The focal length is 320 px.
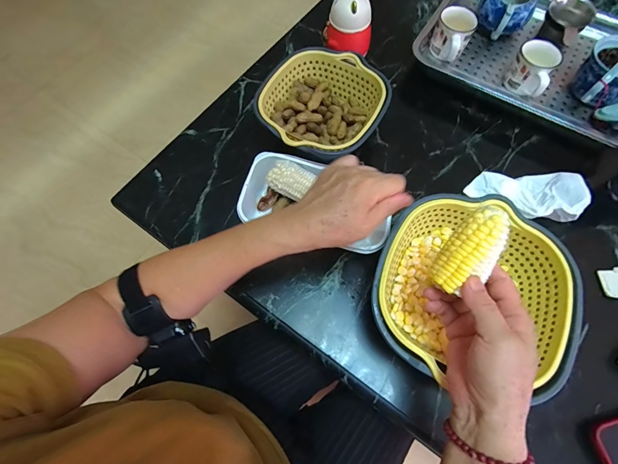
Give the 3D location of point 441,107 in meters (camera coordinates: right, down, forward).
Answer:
(0.216, -0.203, 0.525)

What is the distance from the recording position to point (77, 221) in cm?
104.5

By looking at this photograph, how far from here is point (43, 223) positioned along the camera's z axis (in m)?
1.017

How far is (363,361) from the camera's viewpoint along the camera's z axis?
380 millimetres

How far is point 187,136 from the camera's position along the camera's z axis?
0.503 metres

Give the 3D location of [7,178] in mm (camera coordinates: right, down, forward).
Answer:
(-1040, -183, 1109)

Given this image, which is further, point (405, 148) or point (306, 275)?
point (405, 148)

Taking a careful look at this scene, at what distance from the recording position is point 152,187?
1.548 ft

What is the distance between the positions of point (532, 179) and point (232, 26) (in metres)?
1.267

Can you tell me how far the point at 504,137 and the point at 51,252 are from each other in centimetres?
130.0

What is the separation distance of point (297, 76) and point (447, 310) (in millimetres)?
383

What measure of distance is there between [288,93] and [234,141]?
0.361 feet

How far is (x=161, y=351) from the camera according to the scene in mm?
331

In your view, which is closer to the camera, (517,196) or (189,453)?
(189,453)

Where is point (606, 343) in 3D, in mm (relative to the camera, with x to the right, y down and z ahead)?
(363, 136, 389)

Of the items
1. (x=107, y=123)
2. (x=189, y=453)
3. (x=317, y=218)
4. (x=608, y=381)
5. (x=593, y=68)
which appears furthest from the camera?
(x=107, y=123)

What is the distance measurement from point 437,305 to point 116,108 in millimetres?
1375

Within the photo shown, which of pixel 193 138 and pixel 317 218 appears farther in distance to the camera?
pixel 193 138

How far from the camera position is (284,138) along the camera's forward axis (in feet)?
1.335

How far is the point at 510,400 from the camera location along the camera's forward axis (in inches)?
8.99

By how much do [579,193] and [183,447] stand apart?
1.697ft

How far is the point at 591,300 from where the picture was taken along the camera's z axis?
0.408 m

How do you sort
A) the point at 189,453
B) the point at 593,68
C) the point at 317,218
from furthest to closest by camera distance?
the point at 593,68, the point at 317,218, the point at 189,453
